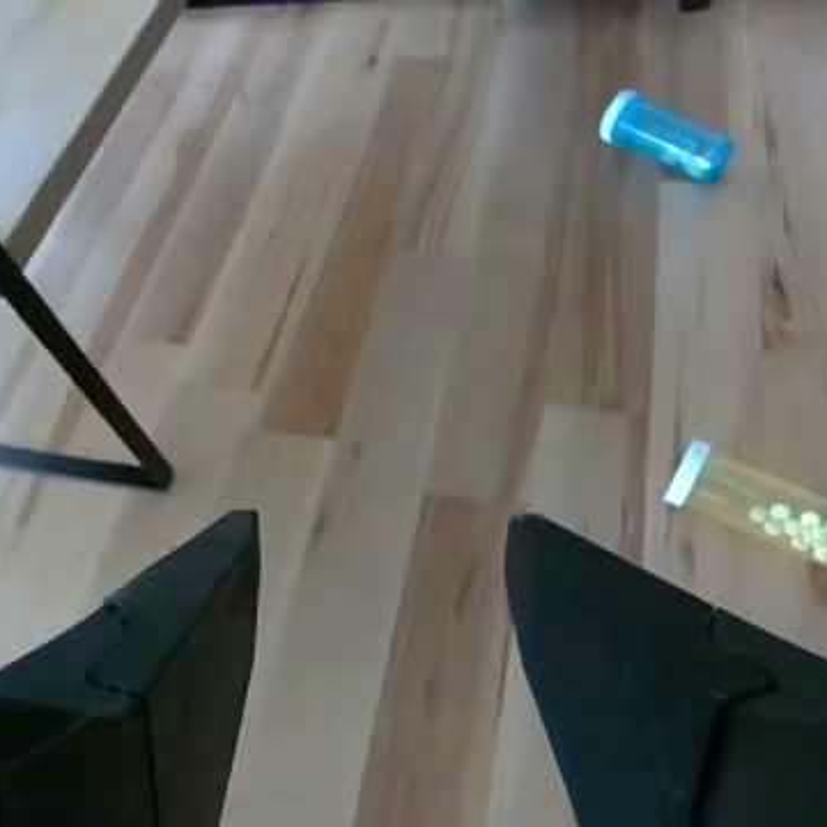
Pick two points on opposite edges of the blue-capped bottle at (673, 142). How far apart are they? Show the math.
Physical span ≈ 6.4 cm
Endpoints: (608, 110), (723, 167)
Span in the image = √((723 − 608)² + (167 − 110)²) = 128 px
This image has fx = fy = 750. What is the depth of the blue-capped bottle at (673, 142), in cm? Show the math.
Depth = focal length × physical span ÷ span in the image = 750 × 6.4 ÷ 128 = 37.5 cm
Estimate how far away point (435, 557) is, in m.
0.299
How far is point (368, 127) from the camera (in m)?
0.452
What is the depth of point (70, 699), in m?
0.056
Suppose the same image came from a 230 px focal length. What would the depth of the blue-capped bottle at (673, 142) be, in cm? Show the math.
Depth = focal length × physical span ÷ span in the image = 230 × 6.4 ÷ 128 = 11.5 cm
